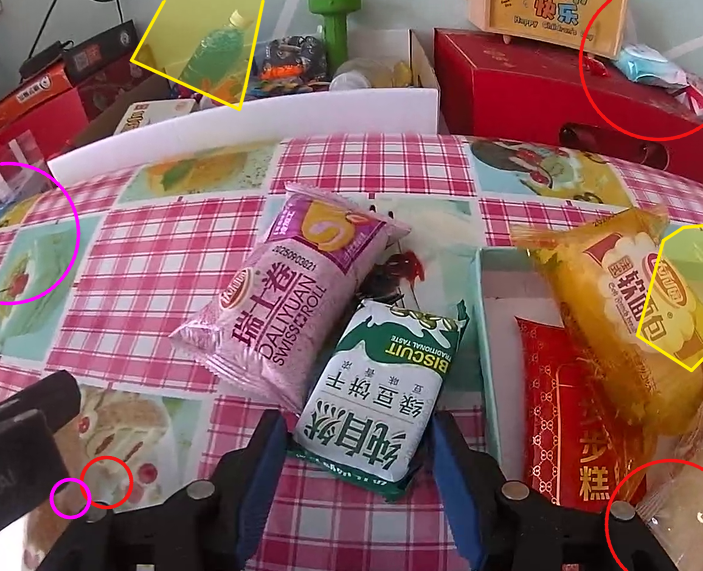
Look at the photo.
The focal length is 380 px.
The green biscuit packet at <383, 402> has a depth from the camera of 11.5 centimetres.
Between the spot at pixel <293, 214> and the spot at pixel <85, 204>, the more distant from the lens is the spot at pixel <85, 204>.
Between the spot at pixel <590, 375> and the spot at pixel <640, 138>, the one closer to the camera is the spot at pixel <590, 375>.
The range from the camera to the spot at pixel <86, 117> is 36.8 centimetres.
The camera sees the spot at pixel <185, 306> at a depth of 17.9 centimetres.
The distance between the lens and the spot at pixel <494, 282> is 15.7 centimetres.
